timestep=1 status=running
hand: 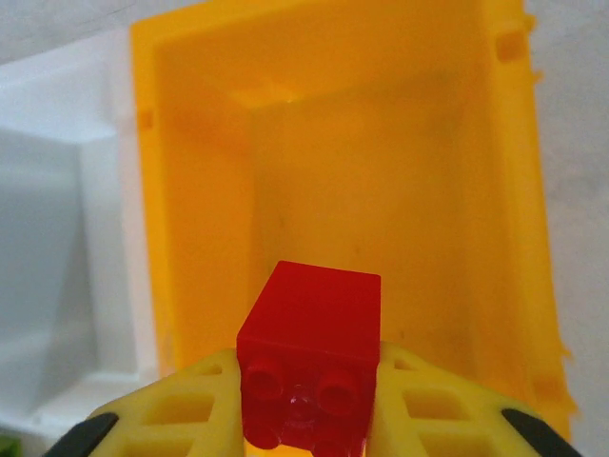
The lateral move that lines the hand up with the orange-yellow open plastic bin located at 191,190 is 4.4 cm to the left.
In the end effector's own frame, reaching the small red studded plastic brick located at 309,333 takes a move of 0.1 cm to the right, 1.6 cm up and 0.5 cm back.
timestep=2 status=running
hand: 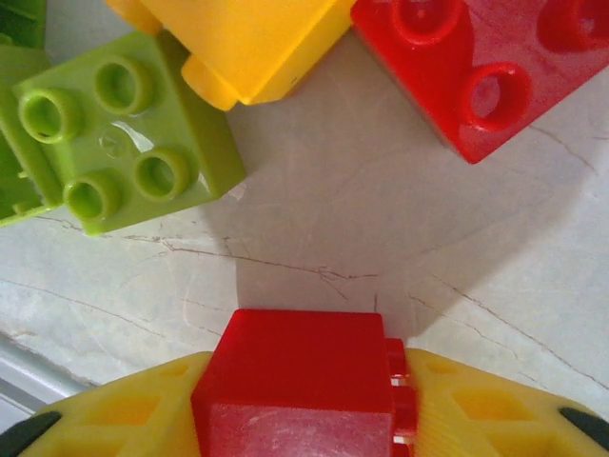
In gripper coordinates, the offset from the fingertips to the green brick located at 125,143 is 3.4 cm to the left, 5.6 cm up and 0.1 cm forward.
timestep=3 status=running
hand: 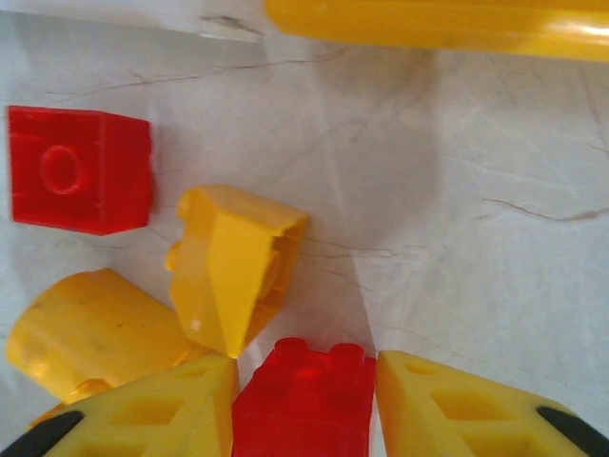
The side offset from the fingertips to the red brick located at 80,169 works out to 5.9 cm to the left.
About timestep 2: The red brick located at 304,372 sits 7.6 cm from the camera.
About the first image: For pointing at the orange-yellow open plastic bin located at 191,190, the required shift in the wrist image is up.
